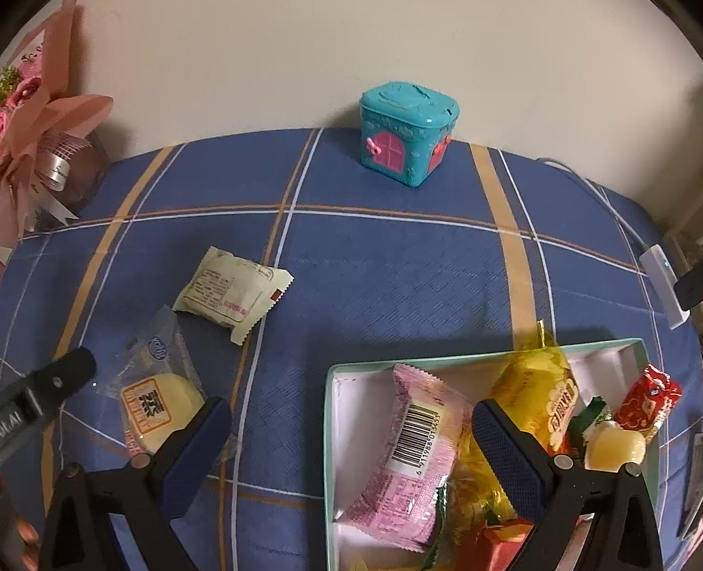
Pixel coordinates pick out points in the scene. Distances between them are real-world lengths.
Quick check: how far is the spot at (155, 135) from the spot at (161, 403)? Answer in a sentence.
=> They're about 40.0 cm apart.
Quick check: how far is the spot at (407, 178) from the spot at (113, 294)? Answer in a sentence.
=> They're about 31.1 cm apart.
Quick check: how far is the spot at (197, 504) from the spot at (424, 549)? Answer in a sentence.
=> They're about 15.2 cm apart.
camera to the spot at (424, 549) distance pls
Answer in a sentence.
=> It's roughly 11.0 cm from the lens.
Estimate the camera's range to the spot at (407, 178). Tell me briefly.
=> Approximately 26.8 cm.
Is the spot at (197, 504) further away from the camera than the spot at (113, 294)? (Y/N)
=> N
How far into the scene is the spot at (155, 135), counting from the camera? Answer in a sentence.
=> It's 32.1 cm away.
